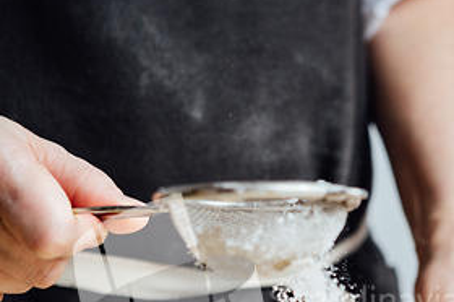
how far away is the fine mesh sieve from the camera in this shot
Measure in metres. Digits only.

0.540

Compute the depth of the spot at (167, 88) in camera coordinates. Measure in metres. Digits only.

0.666

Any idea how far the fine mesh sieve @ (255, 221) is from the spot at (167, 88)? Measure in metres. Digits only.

0.162

